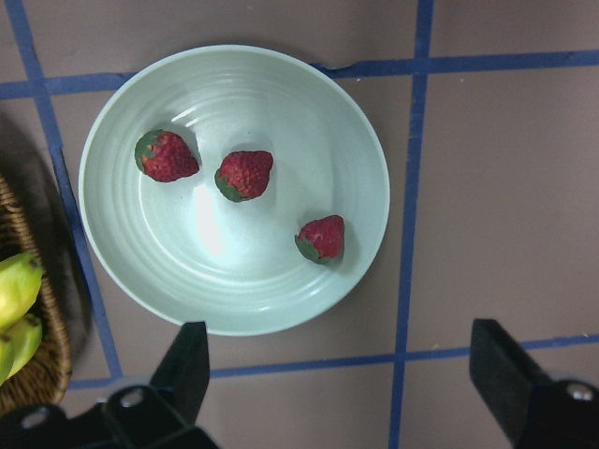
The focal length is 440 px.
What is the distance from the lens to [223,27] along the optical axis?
259mm

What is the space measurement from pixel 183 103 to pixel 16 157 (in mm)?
117

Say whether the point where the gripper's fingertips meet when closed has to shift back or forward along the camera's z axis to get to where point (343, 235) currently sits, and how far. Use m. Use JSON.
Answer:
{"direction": "forward", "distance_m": 0.139}

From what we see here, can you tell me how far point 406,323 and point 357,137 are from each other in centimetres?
16.7

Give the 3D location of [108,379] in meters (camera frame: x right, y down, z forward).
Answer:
(-0.163, 0.128, 0.357)

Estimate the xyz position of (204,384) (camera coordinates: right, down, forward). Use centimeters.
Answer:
(-3.2, 5.1, 13.8)

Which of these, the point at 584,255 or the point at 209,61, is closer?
the point at 209,61

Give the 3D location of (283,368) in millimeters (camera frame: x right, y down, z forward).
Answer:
(-20, 122, 367)

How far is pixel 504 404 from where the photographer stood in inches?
4.69

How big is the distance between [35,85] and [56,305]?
0.14 m

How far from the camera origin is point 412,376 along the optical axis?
382 mm

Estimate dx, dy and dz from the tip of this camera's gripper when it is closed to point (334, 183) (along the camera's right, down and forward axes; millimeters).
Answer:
(7, -65, 136)

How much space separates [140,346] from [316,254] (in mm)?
167

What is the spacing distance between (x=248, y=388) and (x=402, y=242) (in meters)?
0.18

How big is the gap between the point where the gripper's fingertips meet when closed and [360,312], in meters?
0.20

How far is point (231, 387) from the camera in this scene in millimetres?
370

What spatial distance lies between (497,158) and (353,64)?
0.402 ft

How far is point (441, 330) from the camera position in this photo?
1.195ft

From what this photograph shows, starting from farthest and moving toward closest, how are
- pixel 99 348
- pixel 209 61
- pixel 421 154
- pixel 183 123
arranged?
pixel 99 348 → pixel 421 154 → pixel 183 123 → pixel 209 61

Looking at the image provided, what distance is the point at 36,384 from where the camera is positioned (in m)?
0.32

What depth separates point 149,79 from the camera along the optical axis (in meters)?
0.25

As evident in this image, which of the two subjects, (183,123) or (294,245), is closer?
(183,123)

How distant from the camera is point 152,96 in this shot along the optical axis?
255mm

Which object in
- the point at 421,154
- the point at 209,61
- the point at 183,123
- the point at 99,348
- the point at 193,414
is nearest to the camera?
the point at 193,414

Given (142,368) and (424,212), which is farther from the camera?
(142,368)

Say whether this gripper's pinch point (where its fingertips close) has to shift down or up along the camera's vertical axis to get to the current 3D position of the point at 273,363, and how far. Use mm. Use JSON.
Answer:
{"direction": "down", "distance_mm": 78}

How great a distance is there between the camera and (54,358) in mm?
309
